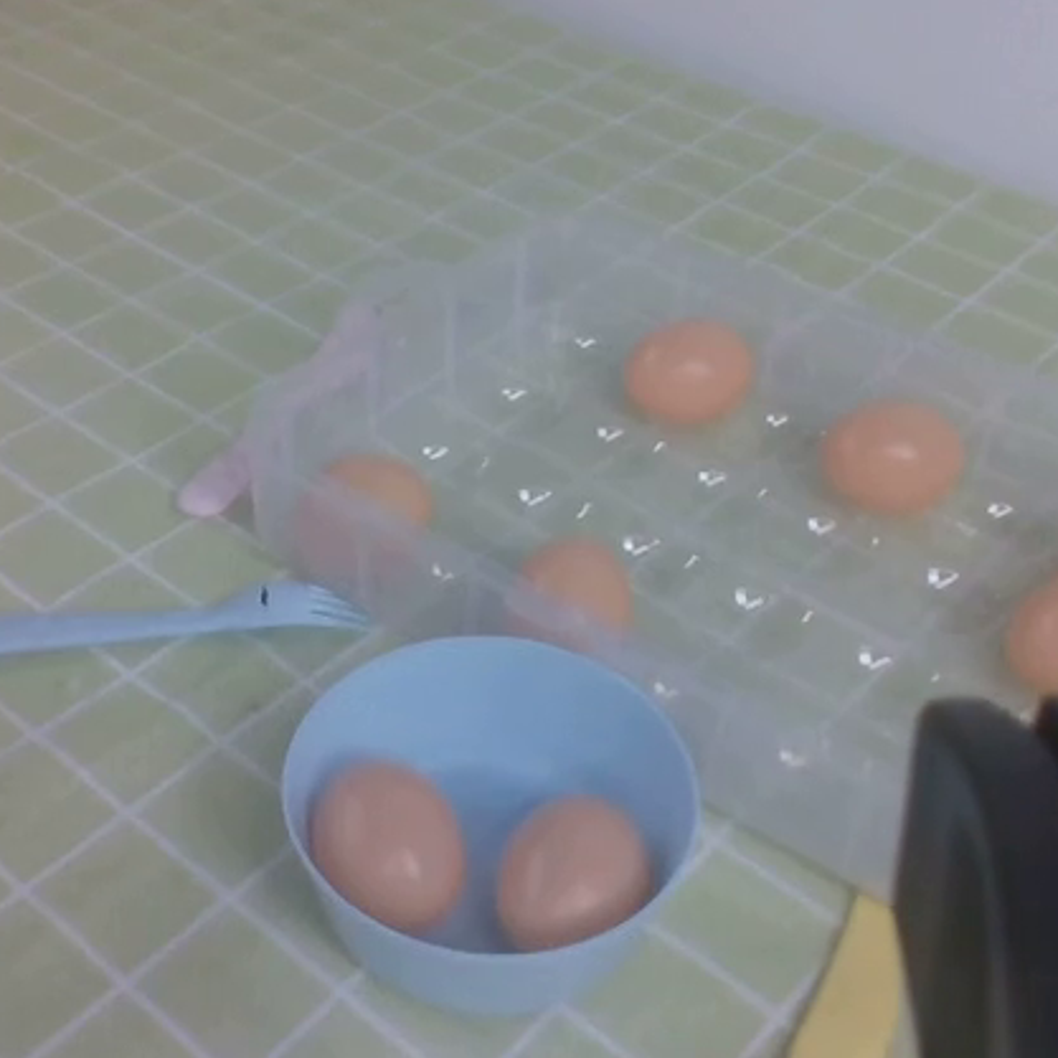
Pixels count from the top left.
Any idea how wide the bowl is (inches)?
4.6in

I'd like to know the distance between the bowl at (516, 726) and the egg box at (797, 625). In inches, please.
4.9in

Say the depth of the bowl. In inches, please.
19.6in

